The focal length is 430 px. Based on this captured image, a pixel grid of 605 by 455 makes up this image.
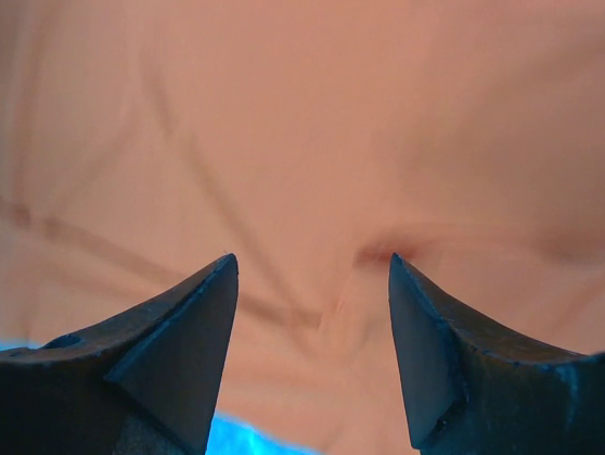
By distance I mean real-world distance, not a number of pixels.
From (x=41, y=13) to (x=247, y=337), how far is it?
0.866 ft

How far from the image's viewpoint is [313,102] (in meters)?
0.248

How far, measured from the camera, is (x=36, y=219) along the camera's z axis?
1.117 ft

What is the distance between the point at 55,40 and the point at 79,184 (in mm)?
100

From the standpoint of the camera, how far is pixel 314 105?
24.8 cm

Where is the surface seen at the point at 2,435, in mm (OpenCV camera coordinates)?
(-34, 24, 51)

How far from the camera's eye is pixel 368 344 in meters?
0.273

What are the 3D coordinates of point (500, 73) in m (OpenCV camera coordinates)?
(0.103, -0.080, 0.212)

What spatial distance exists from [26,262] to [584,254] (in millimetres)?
398

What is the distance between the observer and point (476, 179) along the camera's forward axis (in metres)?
0.228

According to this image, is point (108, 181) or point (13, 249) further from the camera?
point (13, 249)

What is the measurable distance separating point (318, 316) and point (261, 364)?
0.059 metres

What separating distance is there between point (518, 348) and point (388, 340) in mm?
204

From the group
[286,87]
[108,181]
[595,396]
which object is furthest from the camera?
[108,181]

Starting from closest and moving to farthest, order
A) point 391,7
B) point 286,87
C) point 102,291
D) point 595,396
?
point 595,396, point 391,7, point 286,87, point 102,291

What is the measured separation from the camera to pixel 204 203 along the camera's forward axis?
28.8 centimetres

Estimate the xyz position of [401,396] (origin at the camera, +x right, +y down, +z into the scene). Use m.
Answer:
(0.064, 0.109, 0.274)

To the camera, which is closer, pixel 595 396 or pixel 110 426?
pixel 595 396

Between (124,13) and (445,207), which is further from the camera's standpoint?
(124,13)

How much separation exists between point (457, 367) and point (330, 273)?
7.85 inches

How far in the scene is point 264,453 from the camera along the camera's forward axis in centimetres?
32.1

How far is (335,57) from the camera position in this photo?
0.238m

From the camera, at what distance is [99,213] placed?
0.319 metres
